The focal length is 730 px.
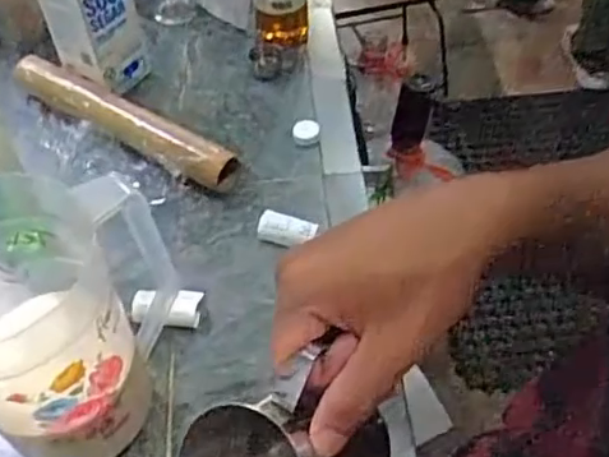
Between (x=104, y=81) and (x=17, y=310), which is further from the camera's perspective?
(x=104, y=81)

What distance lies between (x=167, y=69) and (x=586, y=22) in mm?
1892

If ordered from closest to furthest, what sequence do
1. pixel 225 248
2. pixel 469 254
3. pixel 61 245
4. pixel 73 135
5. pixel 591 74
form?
pixel 469 254 < pixel 61 245 < pixel 225 248 < pixel 73 135 < pixel 591 74

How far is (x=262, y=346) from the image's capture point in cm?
63.1

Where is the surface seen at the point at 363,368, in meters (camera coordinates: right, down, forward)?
(0.025, 0.060, 0.316)

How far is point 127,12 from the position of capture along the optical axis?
79.5 cm

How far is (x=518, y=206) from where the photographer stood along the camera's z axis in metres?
0.347

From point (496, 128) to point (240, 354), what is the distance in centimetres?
106.5

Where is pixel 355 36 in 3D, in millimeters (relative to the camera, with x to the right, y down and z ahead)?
(151, -569, 2172)

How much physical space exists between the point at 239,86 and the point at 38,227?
0.412 m

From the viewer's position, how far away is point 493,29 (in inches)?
104.48

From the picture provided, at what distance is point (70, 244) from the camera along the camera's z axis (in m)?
0.525

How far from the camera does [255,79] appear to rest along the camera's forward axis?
0.877m

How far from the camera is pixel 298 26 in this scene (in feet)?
2.962

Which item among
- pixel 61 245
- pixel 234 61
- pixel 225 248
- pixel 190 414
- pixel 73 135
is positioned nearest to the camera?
pixel 61 245

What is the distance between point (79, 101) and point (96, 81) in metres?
0.031

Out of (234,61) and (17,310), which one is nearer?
(17,310)

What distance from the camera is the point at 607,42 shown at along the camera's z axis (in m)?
2.383

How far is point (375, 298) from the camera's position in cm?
31.8

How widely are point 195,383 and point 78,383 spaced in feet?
0.514

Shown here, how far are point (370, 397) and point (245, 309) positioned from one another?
352 mm

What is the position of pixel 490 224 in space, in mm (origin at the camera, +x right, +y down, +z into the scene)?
(87, -2, 342)
